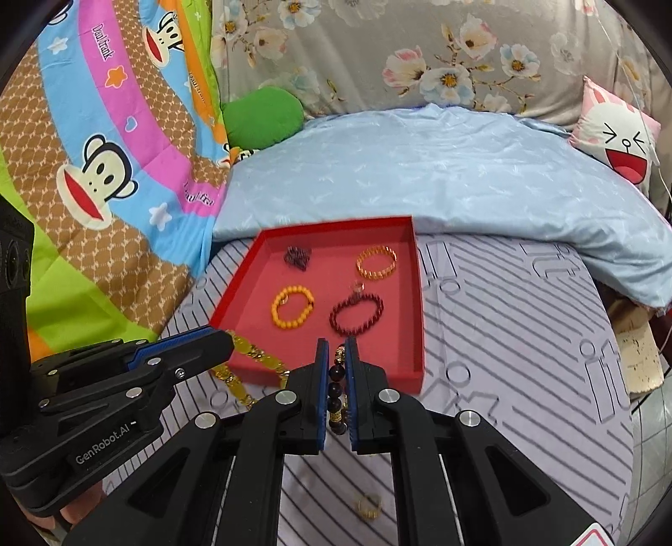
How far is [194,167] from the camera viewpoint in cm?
59.9

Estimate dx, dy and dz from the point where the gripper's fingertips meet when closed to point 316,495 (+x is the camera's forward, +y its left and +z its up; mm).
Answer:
(46, 20, -154)

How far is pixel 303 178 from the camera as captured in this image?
558 millimetres

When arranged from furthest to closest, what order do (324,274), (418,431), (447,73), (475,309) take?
1. (447,73)
2. (324,274)
3. (475,309)
4. (418,431)

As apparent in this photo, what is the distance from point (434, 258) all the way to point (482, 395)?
0.20m

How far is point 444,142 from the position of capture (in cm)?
59.5

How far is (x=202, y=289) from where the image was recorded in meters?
0.41

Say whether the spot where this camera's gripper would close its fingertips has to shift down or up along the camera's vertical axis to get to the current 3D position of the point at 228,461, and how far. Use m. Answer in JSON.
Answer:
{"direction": "down", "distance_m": 0.019}

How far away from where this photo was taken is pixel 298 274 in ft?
1.27

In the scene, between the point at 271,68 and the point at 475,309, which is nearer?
the point at 475,309

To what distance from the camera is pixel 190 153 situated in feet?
1.79

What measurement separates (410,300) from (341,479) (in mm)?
216

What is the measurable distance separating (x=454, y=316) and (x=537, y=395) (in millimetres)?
135

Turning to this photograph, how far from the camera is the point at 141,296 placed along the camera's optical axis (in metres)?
0.39

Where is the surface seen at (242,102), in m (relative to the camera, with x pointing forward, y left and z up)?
(0.817, 0.382, 0.728)

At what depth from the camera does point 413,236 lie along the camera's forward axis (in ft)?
1.05

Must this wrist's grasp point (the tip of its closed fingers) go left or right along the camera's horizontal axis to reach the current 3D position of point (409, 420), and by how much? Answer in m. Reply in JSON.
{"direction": "right", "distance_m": 0.020}

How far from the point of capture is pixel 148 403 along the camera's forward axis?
0.213 feet

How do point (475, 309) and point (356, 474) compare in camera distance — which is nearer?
point (356, 474)

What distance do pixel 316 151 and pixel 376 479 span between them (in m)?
0.75

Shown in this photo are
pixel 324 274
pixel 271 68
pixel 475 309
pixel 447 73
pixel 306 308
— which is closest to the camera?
pixel 475 309

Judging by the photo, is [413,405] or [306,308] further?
[306,308]

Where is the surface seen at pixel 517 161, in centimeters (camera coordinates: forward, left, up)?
(47.0, -43.7, 29.6)

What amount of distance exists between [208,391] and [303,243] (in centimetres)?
26.4

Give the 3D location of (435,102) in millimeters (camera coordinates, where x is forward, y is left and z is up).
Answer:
(818, -398, 735)

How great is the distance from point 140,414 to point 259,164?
0.81m

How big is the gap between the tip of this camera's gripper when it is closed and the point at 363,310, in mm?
186
